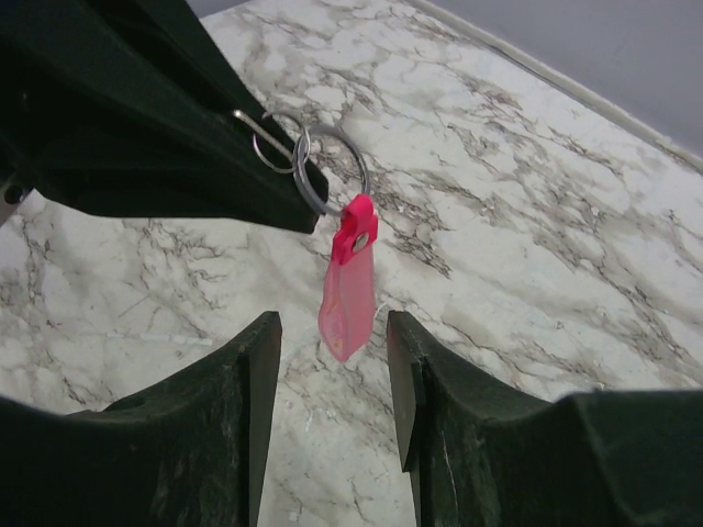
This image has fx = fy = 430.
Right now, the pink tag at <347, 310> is 0.011 meters from the gripper tips.
